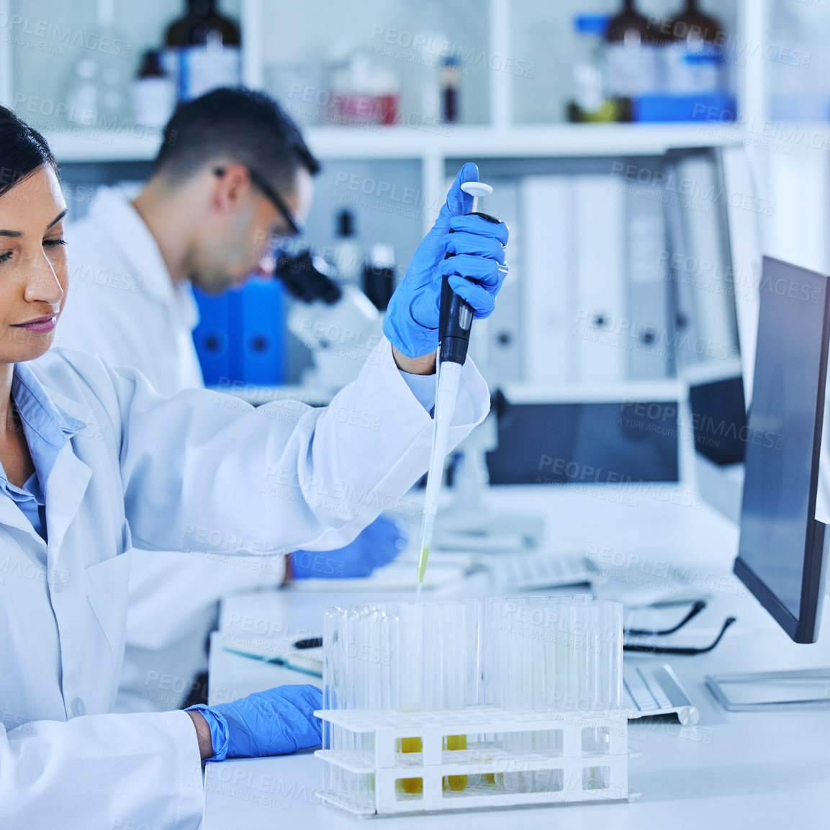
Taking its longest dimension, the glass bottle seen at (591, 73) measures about 0.2 m.
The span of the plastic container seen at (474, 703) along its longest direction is 0.2 m.
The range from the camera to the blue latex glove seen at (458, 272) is 1.4 m.
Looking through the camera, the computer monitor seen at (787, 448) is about 1.5 m away.
